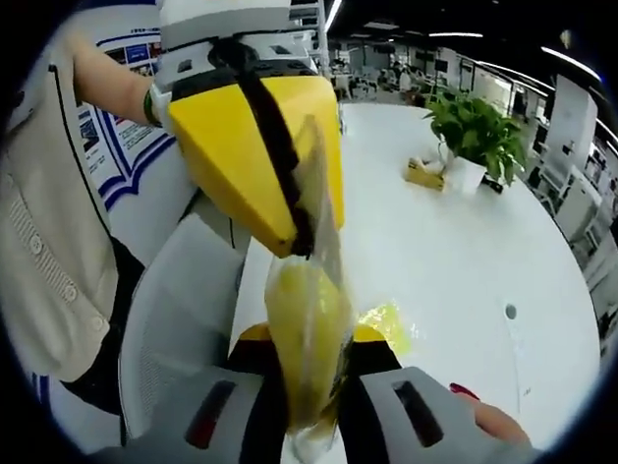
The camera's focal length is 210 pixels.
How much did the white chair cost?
Can't tell from the photo.
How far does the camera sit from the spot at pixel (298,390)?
About 62mm
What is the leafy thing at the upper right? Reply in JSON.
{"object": "potted plant"}
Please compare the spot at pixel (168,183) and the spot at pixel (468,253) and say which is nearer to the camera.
The spot at pixel (468,253)
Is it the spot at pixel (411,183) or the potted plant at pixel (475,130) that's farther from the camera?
The spot at pixel (411,183)
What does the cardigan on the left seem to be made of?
It seems to be made of knitted fabric.
